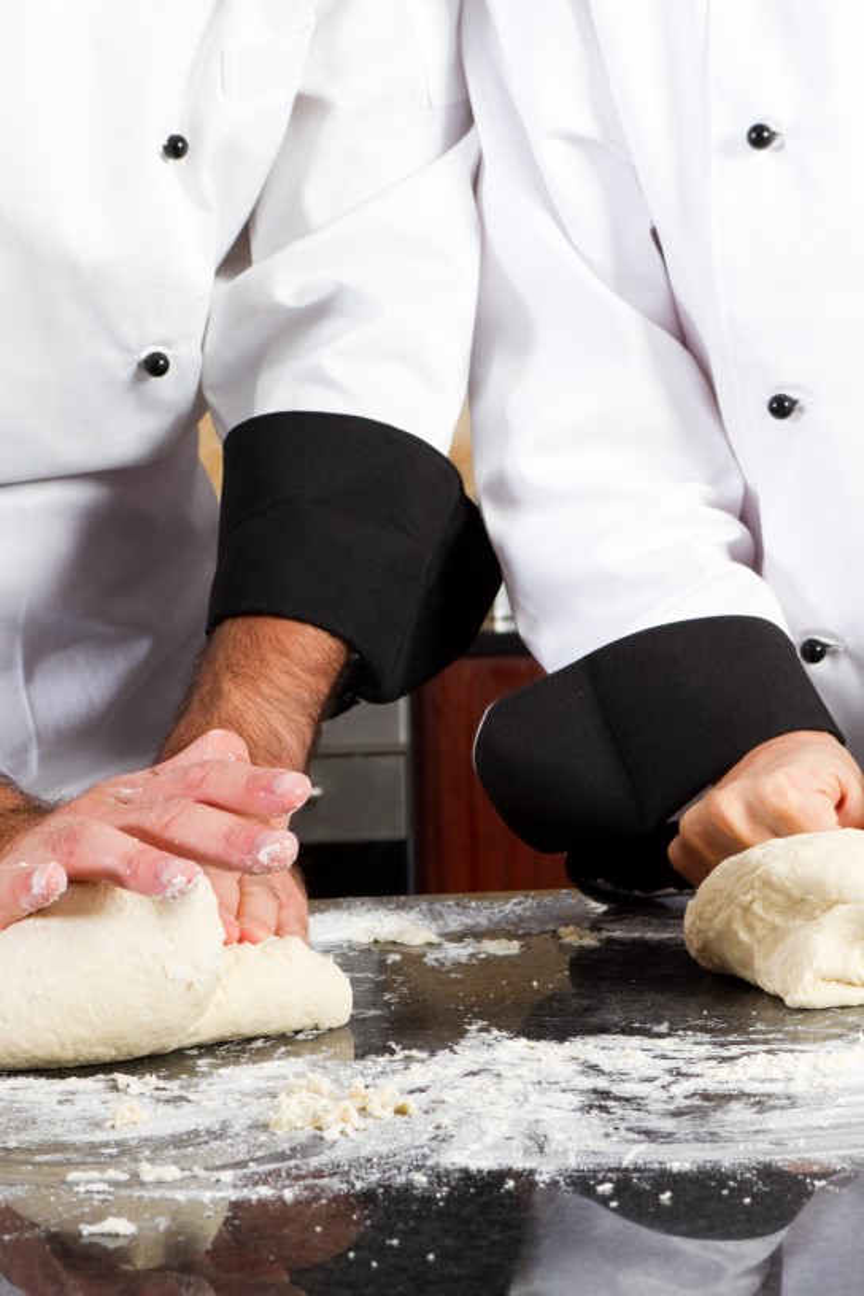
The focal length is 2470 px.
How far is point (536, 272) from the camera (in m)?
1.603
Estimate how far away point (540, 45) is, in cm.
158.5
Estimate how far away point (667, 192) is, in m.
1.563
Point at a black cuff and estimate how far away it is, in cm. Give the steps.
Pixel: (640, 731)
Endpoints: (491, 798), (796, 661)
Size in the image = sqrt((796 - 491)^2 + (798 - 661)^2) = 334 px
Actual size: about 19.8 cm
Depth = focal length * actual size / size in the image = 2470 * 19.8 / 334 = 146.4 cm
